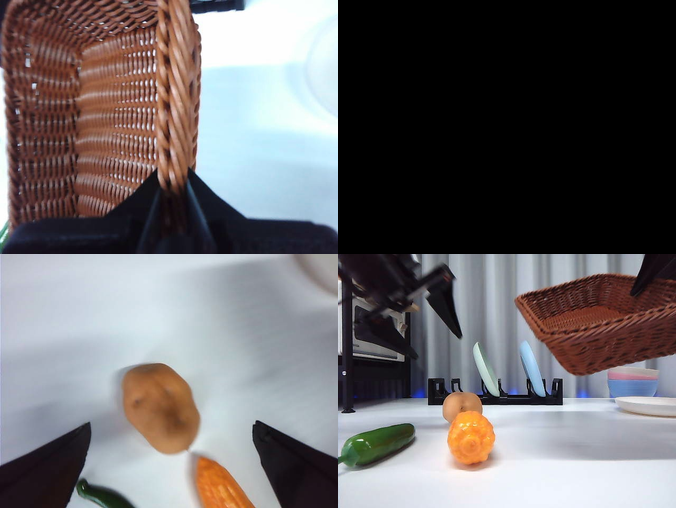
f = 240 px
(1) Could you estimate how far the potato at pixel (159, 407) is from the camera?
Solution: 214 mm
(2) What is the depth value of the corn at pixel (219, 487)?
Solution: 223 mm
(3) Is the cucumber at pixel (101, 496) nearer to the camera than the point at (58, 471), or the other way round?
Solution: the point at (58, 471)
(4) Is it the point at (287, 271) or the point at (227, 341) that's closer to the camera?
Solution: the point at (227, 341)
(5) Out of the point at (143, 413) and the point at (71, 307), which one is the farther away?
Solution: the point at (71, 307)
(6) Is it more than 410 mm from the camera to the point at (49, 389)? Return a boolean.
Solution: false
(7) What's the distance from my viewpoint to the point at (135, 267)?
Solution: 327 mm
